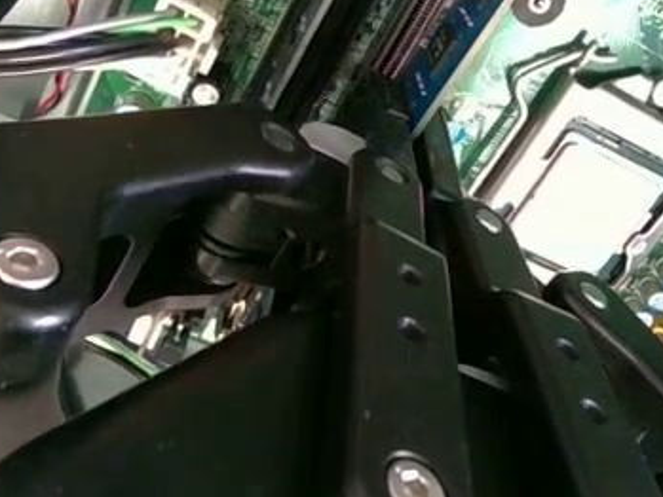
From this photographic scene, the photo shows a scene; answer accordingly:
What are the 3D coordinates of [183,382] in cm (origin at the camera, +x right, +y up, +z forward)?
(-1.5, -1.3, 7.7)

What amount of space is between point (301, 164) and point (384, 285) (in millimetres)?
29

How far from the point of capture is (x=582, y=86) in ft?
0.559

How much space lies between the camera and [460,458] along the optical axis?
0.244 ft

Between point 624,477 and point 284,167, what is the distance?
61 millimetres

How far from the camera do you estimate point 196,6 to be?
14.3 centimetres

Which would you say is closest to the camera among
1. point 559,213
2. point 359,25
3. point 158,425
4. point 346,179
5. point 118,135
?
point 158,425

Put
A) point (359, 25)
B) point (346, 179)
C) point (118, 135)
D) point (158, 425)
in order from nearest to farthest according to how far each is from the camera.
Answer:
1. point (158, 425)
2. point (118, 135)
3. point (346, 179)
4. point (359, 25)

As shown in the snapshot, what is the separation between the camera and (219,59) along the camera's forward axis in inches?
6.50

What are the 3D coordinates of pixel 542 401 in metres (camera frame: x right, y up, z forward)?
(0.025, -0.018, 0.089)

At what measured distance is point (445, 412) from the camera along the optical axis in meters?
0.079

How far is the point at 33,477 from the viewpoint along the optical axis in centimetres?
6.2

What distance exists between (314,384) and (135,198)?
0.032 m

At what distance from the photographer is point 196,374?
79 mm

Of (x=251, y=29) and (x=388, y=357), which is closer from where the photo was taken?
(x=388, y=357)

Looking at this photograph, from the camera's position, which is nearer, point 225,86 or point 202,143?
point 202,143

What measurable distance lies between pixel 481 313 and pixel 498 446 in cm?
2.5

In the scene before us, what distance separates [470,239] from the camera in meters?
0.124

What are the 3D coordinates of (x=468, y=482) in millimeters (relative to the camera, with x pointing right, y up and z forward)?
(13, -22, 72)

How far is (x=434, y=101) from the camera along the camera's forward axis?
0.153 m

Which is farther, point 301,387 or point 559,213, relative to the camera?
point 559,213

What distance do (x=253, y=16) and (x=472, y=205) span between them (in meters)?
0.069

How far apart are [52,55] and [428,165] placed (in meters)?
0.071
